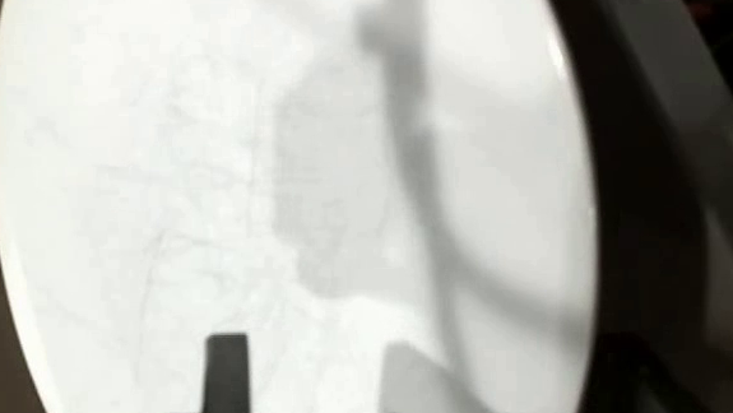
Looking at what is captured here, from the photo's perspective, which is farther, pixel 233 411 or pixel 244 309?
pixel 244 309

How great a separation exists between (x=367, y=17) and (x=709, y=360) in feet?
0.312

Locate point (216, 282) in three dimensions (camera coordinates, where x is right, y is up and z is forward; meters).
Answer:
(-0.039, -0.020, 0.238)

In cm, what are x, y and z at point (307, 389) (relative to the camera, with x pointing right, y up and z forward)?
(-1.4, -4.4, 21.9)

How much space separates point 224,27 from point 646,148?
0.333 feet

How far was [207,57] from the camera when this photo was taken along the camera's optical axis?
0.769 ft

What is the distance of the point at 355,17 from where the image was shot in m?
0.200

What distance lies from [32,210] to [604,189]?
17.0 cm

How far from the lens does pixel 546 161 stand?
0.555 feet

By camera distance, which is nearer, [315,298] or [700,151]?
[700,151]

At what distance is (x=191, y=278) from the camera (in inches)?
9.57

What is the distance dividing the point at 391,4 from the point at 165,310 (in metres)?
0.107

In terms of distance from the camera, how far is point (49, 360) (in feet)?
0.904

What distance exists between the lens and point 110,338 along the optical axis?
0.261 m

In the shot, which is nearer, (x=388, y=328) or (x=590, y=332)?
(x=590, y=332)

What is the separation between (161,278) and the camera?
0.249 m

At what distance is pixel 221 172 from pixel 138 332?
0.055 m

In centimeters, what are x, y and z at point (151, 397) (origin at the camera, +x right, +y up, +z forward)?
(-6.0, -5.3, 25.2)

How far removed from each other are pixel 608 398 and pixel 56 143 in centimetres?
18.0

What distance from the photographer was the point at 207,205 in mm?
239

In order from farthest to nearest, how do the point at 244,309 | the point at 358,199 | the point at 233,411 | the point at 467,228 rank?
1. the point at 244,309
2. the point at 358,199
3. the point at 467,228
4. the point at 233,411

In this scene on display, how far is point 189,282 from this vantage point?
0.244 meters

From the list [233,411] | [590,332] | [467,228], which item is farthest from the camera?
[467,228]
